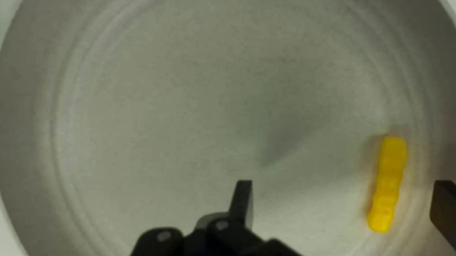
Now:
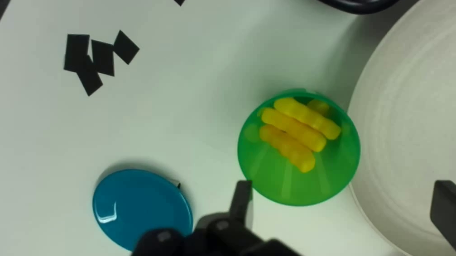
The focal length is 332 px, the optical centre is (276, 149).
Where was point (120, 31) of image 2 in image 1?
out of view
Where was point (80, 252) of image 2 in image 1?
out of view
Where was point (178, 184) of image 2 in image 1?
out of view
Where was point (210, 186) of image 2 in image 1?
out of view
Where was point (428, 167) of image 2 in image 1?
[111, 189]
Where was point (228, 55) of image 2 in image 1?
out of view
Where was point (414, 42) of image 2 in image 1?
[87, 1]
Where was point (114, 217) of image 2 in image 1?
out of view
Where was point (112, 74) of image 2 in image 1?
out of view
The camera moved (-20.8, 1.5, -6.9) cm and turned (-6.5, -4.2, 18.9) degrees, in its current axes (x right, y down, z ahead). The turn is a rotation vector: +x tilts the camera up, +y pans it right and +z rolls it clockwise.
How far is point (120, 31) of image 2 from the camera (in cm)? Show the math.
Match in image 1: out of view, so can't triangulate
Depth by eye ≈ 26.7 cm
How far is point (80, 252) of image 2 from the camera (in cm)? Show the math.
Match in image 1: out of view, so can't triangulate
Depth by eye ≈ 35.4 cm
